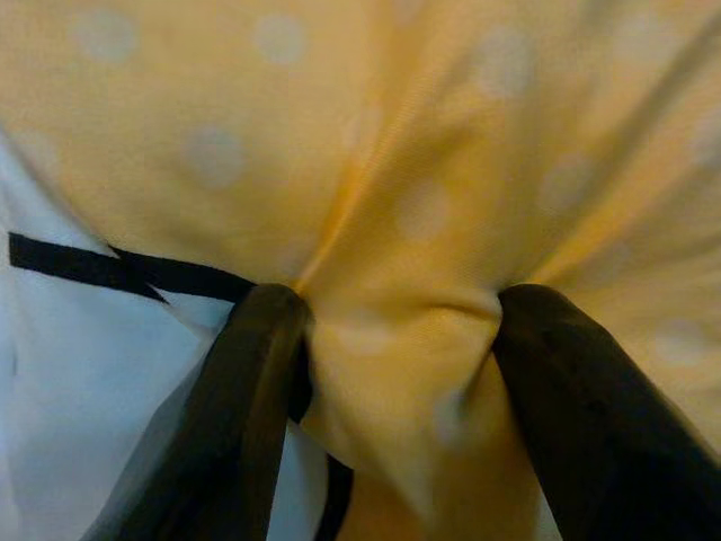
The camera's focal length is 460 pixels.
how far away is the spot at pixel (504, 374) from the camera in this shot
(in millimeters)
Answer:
approximately 93 millimeters
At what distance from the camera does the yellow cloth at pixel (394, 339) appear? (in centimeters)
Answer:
approximately 9 centimeters
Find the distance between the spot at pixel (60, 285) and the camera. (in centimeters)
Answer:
approximately 9 centimeters
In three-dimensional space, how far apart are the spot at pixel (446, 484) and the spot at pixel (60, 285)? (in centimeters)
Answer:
approximately 9 centimeters
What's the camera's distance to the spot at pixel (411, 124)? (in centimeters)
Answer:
approximately 8 centimeters
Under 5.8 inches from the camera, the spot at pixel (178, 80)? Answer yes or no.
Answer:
yes
